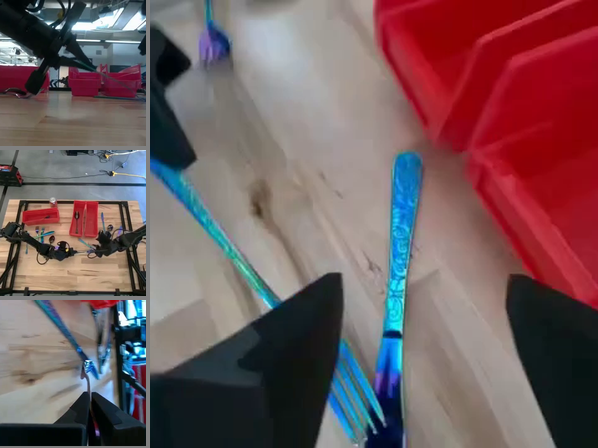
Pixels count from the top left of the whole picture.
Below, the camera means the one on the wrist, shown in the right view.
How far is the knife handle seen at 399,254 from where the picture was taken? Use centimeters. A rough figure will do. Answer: 24 cm.
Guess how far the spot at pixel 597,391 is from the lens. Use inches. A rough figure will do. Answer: 3 in.
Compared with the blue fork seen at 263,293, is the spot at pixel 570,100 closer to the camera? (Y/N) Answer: Y.
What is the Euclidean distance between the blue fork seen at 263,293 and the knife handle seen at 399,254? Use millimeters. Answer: 83 mm.
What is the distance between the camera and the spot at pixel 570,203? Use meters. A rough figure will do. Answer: 0.24 m.
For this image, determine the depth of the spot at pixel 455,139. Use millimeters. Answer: 234 mm.
